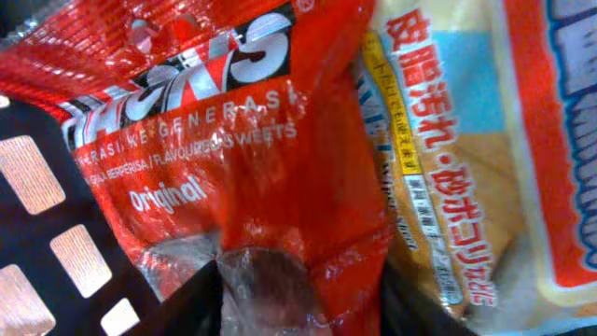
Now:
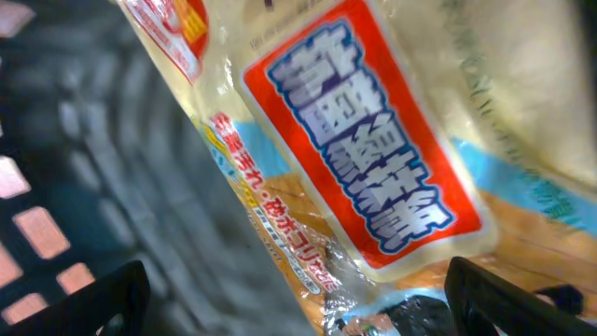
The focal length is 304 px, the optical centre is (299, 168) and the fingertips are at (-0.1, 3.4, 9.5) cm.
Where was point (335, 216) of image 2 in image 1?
[541, 207]
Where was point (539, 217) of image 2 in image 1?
out of view
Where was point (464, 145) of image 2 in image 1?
out of view
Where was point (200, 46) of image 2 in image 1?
out of view
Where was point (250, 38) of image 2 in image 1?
out of view
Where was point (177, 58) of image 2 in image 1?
out of view
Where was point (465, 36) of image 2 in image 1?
out of view
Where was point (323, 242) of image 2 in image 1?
[504, 242]
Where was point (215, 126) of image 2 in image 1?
[390, 36]
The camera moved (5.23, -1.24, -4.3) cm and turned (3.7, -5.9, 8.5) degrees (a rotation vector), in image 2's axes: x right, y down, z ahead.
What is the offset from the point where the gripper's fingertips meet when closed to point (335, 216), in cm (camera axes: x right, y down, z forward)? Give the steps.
Match in image 1: (541, 207)
Lens distortion: small
Without the rotation = (541, 207) rotated by (-3.7, 5.9, -8.5) degrees = (604, 189)
Shift in x = 604 - 335 = 269 px
Pixels from centre = 604 - 299 = 305 px
Depth = (focal length * move right - pixels from centre * move ahead) / shift = (304 * 5.23 - 305 * (-4.3)) / 269 = (1589.92 - (-1311.5)) / 269 = 2901.42 / 269 = 10.8 cm
Right of the camera = (x - centre x) * depth / focal length = (335 - 299) * 10.8 / 304 = 1.3 cm
Down from the camera = (y - centre y) * depth / focal length = (216 - 168) * 10.8 / 304 = 1.7 cm
Offset = (right, down, depth) - fingertips = (1.3, 1.7, 10.8) - (-0.1, 3.4, 9.5) = (1.4, -1.7, 1.3) cm
Between the fingers? no
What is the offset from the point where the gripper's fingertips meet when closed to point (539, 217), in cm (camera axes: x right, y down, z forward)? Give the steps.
Match in image 1: out of view, so can't triangulate
Estimated depth ≈ 8.9 cm
Right of the camera = (x - centre x) * depth / focal length = (539 - 299) * 8.9 / 304 = 7.0 cm
Down from the camera = (y - centre y) * depth / focal length = (217 - 168) * 8.9 / 304 = 1.4 cm
Offset = (right, down, depth) - fingertips = (7.0, 1.4, 8.9) - (-0.1, 3.4, 9.5) = (7.1, -2.0, -0.6) cm
Between the fingers? no
